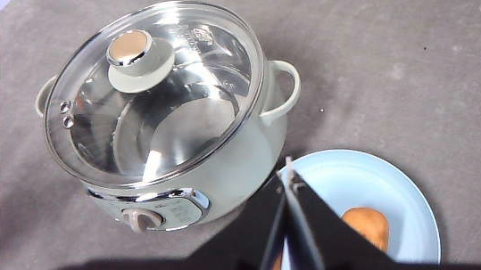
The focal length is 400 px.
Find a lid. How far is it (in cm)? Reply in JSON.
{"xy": [164, 127], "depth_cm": 53.4}
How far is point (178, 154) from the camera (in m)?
0.508
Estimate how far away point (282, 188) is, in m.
0.116
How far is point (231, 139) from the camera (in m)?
0.380
